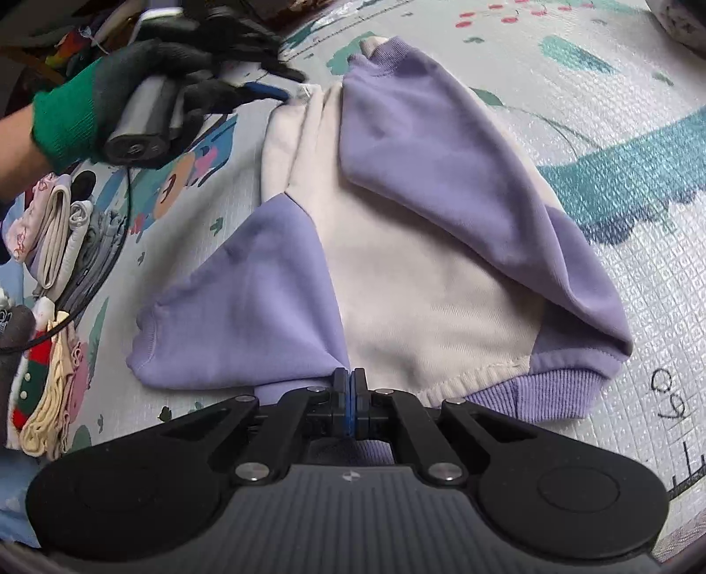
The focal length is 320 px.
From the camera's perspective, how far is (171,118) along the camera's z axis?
17.4 cm

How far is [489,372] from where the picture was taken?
0.454 feet

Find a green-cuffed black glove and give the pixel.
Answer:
(88,102)

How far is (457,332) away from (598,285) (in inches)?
3.00

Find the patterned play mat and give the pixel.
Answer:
(618, 110)

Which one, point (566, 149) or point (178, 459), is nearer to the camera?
point (178, 459)

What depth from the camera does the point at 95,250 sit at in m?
0.495

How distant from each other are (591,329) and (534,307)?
0.032 meters

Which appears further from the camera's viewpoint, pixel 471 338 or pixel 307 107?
pixel 307 107

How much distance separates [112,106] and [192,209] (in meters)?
0.259

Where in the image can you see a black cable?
(129, 202)

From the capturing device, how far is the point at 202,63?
18.1cm

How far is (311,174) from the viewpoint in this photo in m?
0.264

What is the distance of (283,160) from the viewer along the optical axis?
0.286 meters

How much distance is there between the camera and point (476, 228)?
0.539ft

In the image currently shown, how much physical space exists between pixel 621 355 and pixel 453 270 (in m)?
0.102

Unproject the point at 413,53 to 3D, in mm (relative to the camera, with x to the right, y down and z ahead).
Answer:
(69, -249, 260)

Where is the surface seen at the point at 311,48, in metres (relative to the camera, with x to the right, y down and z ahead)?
(-0.070, -0.500, 0.515)

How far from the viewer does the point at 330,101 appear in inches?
11.70

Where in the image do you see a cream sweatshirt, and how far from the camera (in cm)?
[410, 274], 18.5 cm

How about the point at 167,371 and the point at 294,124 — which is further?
the point at 294,124
